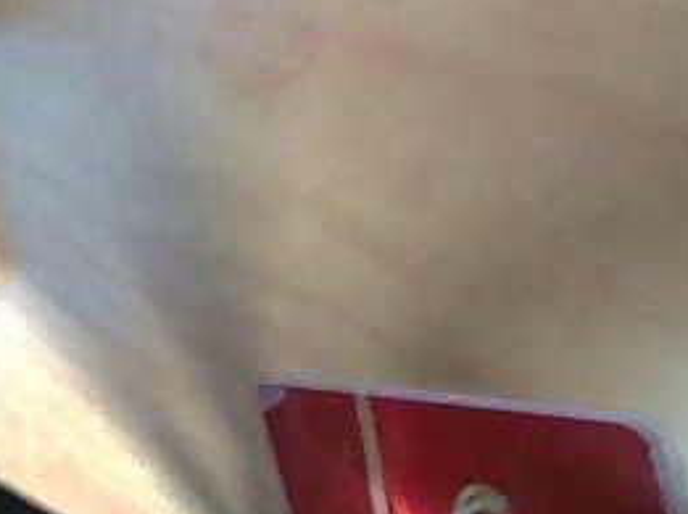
### Determine whether the point at (93, 502) or the point at (628, 259) is closer to the camera. Reply in plain English.
Looking at the point at (93, 502) and the point at (628, 259), the camera sits closer to the point at (628, 259).

### Estimate the distance that separates the point at (481, 430) and the point at (602, 446). Report lengths in millimetres. Reply in plain English.
From the point at (481, 430) to the point at (602, 446) it is 13 mm.

### Which is farther out, the point at (193, 196) or the point at (481, 430)? Reply in plain English.
Between the point at (193, 196) and the point at (481, 430), the object deeper in the scene is the point at (193, 196).

### the depth at the point at (562, 304)? Report lengths in millimetres. Reply in plain English.
Relative to the camera, the point at (562, 304) sits at a depth of 80 mm.

### Camera-to-point at (686, 133) range? Report lengths in millimetres. Reply in plain English.
The depth of the point at (686, 133) is 68 mm.

### Estimate the camera's range to the point at (602, 446). Report lengths in millimetres. Reply in plain English.
The distance from the camera to the point at (602, 446) is 82 mm.

### What is the distance between the point at (628, 259) and the point at (93, 502), measured point to point? Report lengths in millimetres. Reply in plain English.
From the point at (628, 259) to the point at (93, 502) it is 121 mm.

